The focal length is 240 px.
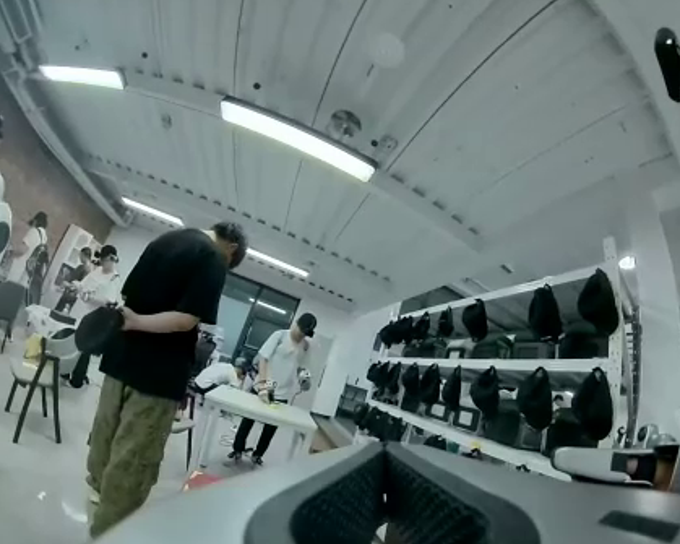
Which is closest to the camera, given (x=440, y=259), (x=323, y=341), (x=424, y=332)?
(x=424, y=332)

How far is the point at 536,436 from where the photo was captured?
76.1 cm

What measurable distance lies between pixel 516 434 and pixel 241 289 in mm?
5402

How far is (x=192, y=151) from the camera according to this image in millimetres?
2706

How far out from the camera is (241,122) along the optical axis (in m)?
1.687

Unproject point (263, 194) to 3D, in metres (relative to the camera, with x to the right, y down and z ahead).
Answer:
(-0.956, -0.985, 3.100)

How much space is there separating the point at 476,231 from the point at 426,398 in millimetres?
1839

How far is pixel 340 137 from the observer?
2.016 metres

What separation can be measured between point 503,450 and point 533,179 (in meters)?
1.925

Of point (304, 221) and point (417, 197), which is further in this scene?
point (304, 221)

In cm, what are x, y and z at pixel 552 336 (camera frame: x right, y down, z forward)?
(95.5, 25.6, 82.8)

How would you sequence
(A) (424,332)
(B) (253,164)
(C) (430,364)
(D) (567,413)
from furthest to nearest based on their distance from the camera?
(B) (253,164)
(A) (424,332)
(C) (430,364)
(D) (567,413)

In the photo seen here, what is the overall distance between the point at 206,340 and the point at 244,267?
182.7cm

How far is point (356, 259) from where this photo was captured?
3842mm

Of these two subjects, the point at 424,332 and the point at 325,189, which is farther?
the point at 325,189

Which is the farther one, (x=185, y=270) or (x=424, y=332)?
(x=424, y=332)

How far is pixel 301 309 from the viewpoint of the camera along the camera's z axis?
17.704 ft

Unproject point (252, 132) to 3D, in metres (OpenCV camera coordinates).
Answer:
(-0.840, -1.330, 2.242)

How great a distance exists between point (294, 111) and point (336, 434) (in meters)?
4.203

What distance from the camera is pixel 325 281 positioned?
5108mm

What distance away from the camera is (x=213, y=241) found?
1.117 meters

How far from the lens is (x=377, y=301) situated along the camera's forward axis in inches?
186.39

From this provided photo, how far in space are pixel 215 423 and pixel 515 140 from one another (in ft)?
10.651
